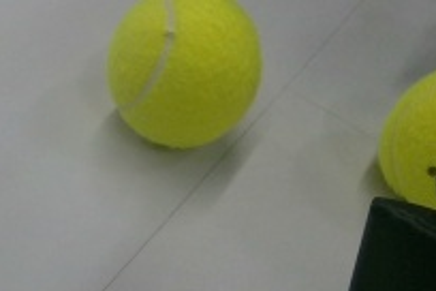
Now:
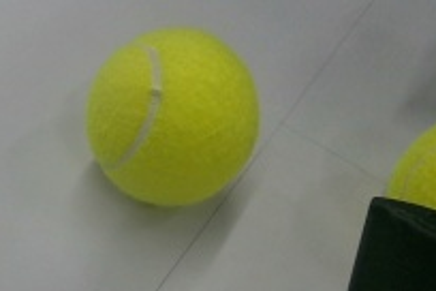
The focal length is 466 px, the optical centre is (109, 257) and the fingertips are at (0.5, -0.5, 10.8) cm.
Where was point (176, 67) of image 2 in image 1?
[187, 12]
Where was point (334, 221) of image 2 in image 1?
[332, 172]
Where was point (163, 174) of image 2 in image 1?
[174, 109]
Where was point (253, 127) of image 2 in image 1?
[255, 71]
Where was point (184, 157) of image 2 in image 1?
[194, 92]
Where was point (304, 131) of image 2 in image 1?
[306, 95]
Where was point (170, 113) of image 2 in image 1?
[181, 52]
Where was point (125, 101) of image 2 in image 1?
[142, 43]
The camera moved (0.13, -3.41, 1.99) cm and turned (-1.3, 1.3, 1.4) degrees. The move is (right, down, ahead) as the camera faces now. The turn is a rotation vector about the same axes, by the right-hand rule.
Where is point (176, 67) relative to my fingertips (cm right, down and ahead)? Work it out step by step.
Match in image 1: (187, 12)
Lens distortion: small
With the camera's turn undone = (187, 12) rotated by (1.3, -1.3, -1.4) degrees = (171, -3)
Shift in y = -3 - 67 = -70 px
Pixels from centre = -3 - 257 = -260 px
Depth = (focal length * move down - pixels from centre * move ahead) / shift = (466 * (-3.41) - (-260) * 1.99) / (-70) = (-1589.06 - (-517.4)) / (-70) = -1071.66 / (-70) = 15.3 cm
Right of the camera = (x - centre x) * depth / focal length = (176 - 109) * 15.3 / 466 = 2.2 cm
Down from the camera = (y - centre y) * depth / focal length = (67 - 257) * 15.3 / 466 = -6.2 cm
From the fingertips = (right, down, depth) - fingertips = (2.2, -6.2, 15.3) - (0.5, -0.5, 10.8) = (1.7, -5.7, 4.5) cm
Between the fingers? no
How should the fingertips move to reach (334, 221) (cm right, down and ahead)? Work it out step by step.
Match in image 1: (332, 172)
Lens distortion: small
With the camera's turn undone = (332, 172) rotated by (1.3, -1.3, -1.4) degrees = (318, 157)
Shift in y = 157 - 221 = -64 px
Pixels from centre = 157 - 257 = -100 px
Depth = (focal length * move down - pixels from centre * move ahead) / shift = (466 * (-3.41) - (-100) * 1.99) / (-64) = (-1589.06 - (-199)) / (-64) = -1390.06 / (-64) = 21.7 cm
Right of the camera = (x - centre x) * depth / focal length = (334 - 109) * 21.7 / 466 = 10.5 cm
Down from the camera = (y - centre y) * depth / focal length = (221 - 257) * 21.7 / 466 = -1.7 cm
From the fingertips = (right, down, depth) - fingertips = (10.5, -1.7, 21.7) - (0.5, -0.5, 10.8) = (10.0, -1.2, 10.9) cm
Between the fingers? no
